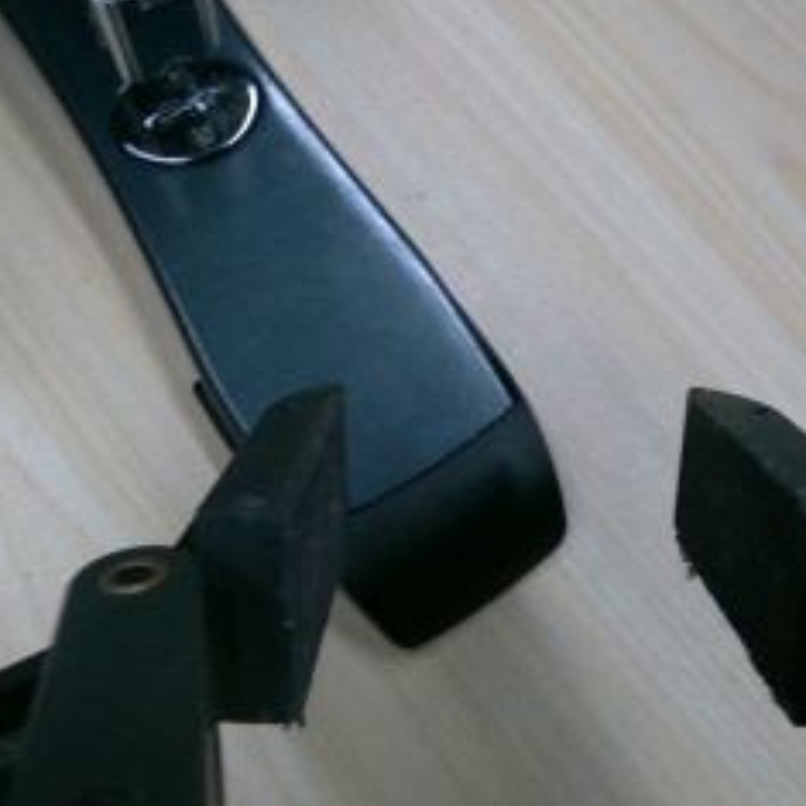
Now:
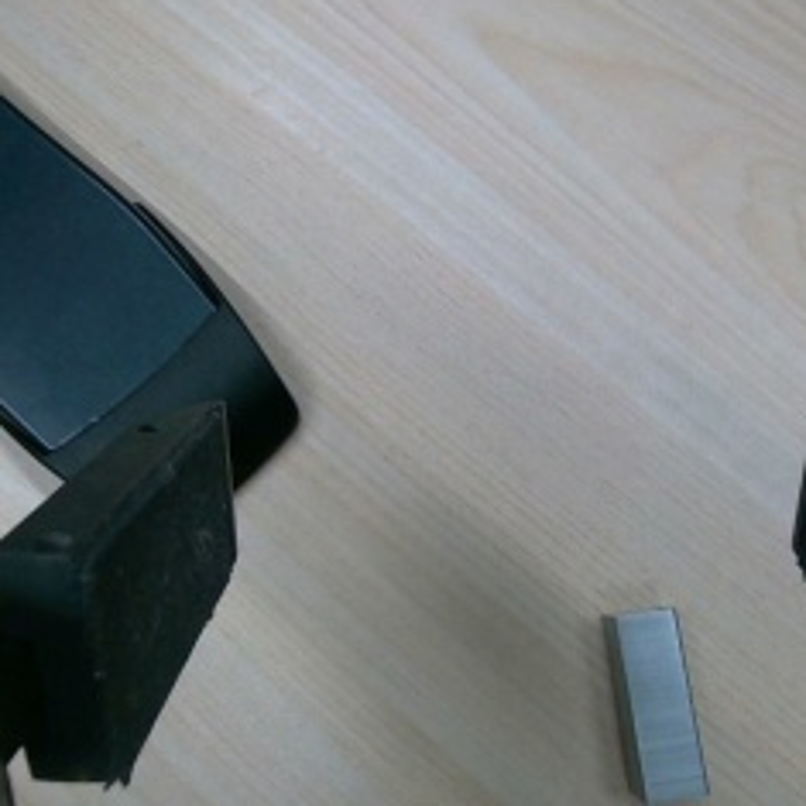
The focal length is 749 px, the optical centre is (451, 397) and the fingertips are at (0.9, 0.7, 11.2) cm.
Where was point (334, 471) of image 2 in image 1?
[589, 603]
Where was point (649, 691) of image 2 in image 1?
out of view
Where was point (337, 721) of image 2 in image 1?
out of view
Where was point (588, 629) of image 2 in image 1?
out of view
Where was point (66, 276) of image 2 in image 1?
[357, 333]
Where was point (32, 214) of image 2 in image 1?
[329, 256]
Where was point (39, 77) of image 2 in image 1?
[328, 106]
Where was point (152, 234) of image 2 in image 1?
[451, 307]
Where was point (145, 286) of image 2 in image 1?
[440, 363]
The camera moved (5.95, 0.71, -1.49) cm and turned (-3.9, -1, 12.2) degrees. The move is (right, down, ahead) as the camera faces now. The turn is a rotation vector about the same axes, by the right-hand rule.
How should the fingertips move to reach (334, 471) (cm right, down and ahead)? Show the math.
In image 1: (589, 603)
Lens distortion: small
Without the rotation = (589, 603) rotated by (3.9, 1, -12.2) degrees = (635, 516)
Shift in x = 635 - 334 = 301 px
Pixels from centre = 635 - 451 = 184 px
Depth = (focal length × move right - pixels from centre × move ahead) / shift = (749 × 5.95 - 184 × (-1.49)) / 301 = (4456.55 - (-274.16)) / 301 = 4730.71 / 301 = 15.7 cm
Right of the camera = (x - centre x) × depth / focal length = (334 - 451) × 15.7 / 749 = -2.5 cm
Down from the camera = (y - centre y) × depth / focal length = (471 - 397) × 15.7 / 749 = 1.6 cm
Offset = (right, down, depth) - fingertips = (-2.5, 1.6, 15.7) - (0.9, 0.7, 11.2) = (-3.4, 0.9, 4.5) cm
Between the fingers? no
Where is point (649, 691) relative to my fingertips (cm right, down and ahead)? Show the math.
In image 1: out of view, so can't triangulate
Depth by eye ≈ 14.0 cm
Right of the camera = (x - centre x) × depth / focal length = (649 - 451) × 14.0 / 749 = 3.7 cm
Down from the camera = (y - centre y) × depth / focal length = (691 - 397) × 14.0 / 749 = 5.5 cm
Offset = (right, down, depth) - fingertips = (3.7, 5.5, 14.0) - (0.9, 0.7, 11.2) = (2.8, 4.8, 2.8) cm
Between the fingers? no
